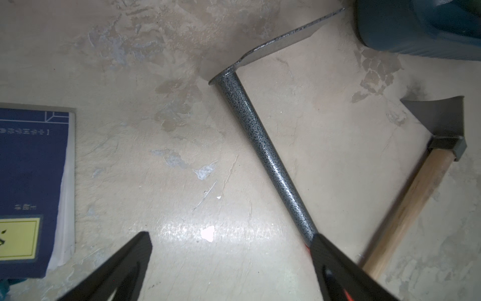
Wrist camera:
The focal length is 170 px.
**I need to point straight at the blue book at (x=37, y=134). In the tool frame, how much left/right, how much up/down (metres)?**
left 0.169 metres, up 0.031 metres

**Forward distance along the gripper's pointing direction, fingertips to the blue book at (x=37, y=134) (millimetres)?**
72 millimetres

